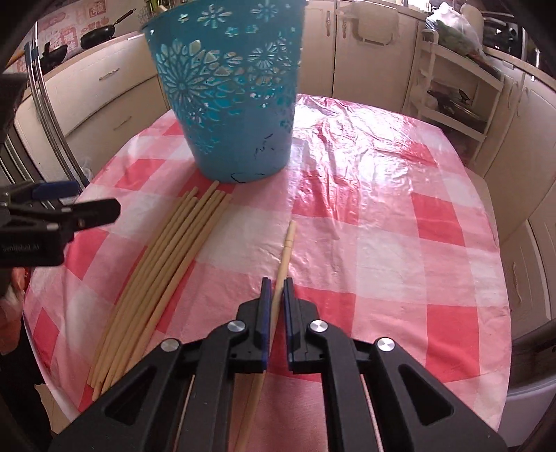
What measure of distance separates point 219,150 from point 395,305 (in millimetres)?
170

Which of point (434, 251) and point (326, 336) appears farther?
point (434, 251)

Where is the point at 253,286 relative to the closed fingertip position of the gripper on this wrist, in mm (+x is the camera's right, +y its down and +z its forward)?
(-17, -3, 1)

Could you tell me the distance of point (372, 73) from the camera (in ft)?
2.33

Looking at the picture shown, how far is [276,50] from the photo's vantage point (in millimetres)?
100

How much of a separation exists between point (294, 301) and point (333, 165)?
5.80 inches

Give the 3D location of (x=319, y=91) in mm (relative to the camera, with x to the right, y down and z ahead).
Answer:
(208, -711, 891)

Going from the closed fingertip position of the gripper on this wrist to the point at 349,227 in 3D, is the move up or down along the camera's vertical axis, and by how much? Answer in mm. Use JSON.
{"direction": "up", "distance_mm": 40}

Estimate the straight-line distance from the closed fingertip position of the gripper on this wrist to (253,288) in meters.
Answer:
0.02

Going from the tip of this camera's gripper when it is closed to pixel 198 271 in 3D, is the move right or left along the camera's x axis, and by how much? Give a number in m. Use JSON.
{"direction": "left", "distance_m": 0.055}

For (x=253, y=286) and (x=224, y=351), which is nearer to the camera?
(x=224, y=351)

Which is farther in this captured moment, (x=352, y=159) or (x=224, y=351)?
(x=352, y=159)

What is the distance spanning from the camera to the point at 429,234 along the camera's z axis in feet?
0.48

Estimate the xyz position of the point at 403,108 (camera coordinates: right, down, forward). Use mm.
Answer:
(608, -603, 775)

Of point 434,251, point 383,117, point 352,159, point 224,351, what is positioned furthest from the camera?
point 383,117

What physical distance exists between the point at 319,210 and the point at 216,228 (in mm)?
81

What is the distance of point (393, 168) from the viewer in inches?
7.73

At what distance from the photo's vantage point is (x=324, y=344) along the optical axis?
72mm

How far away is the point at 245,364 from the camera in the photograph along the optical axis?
2.67 inches

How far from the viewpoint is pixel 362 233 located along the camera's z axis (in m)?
0.15

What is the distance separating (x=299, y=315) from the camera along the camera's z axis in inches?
3.60

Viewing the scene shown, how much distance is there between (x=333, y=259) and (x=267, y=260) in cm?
4.4

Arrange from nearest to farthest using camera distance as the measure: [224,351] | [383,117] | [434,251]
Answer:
[224,351] < [434,251] < [383,117]

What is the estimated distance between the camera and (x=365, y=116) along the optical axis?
0.27 m

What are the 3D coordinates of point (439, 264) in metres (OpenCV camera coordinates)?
(0.125, 0.024, 0.130)

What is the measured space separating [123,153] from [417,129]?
453 mm

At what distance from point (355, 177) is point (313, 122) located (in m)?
0.12
